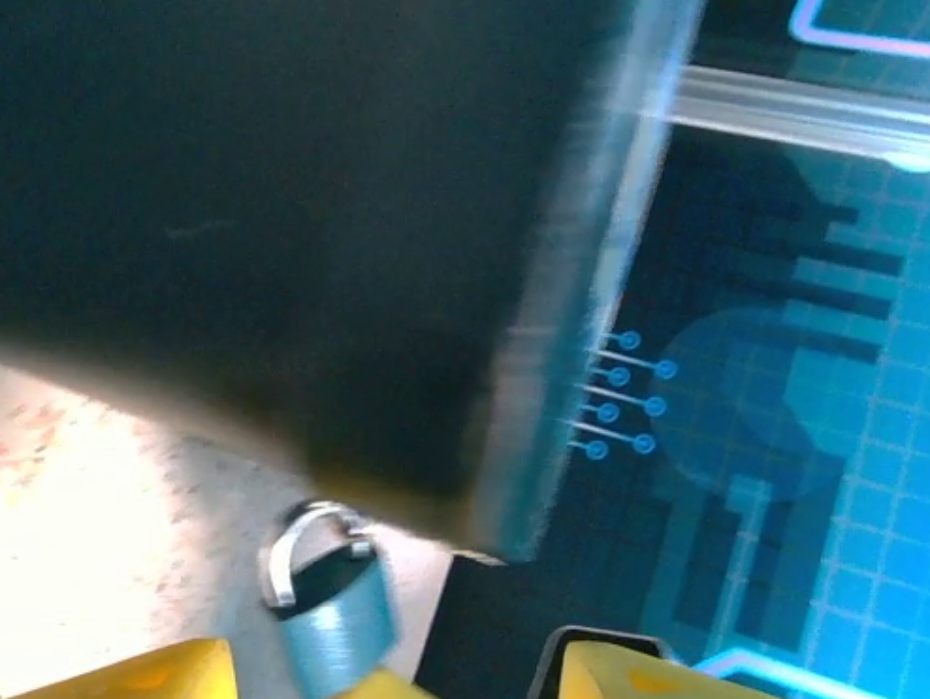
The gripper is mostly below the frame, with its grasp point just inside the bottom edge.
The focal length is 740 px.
Distance from the claw tips to the padlock at 330,600 is estimated at 1.6 inches.
